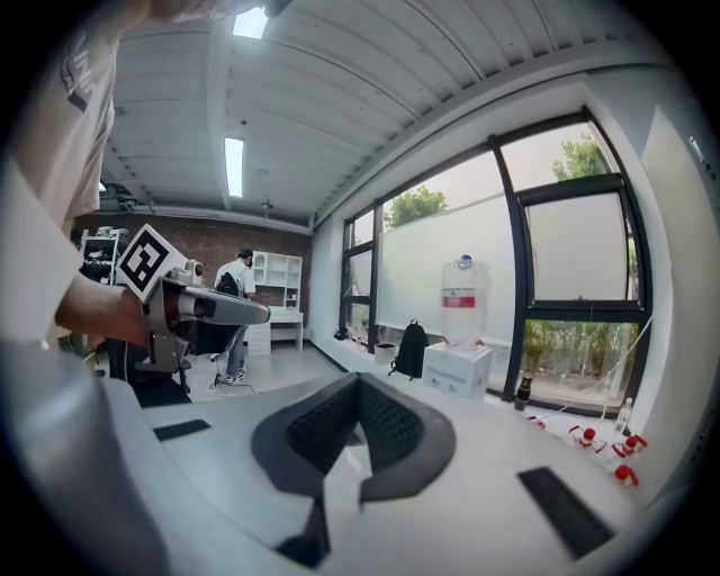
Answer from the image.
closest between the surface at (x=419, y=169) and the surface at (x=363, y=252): The surface at (x=419, y=169)
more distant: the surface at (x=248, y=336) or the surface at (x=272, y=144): The surface at (x=248, y=336)
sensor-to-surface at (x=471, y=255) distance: 134 cm
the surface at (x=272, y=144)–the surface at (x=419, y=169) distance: 180 cm
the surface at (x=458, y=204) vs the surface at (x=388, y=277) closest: The surface at (x=458, y=204)
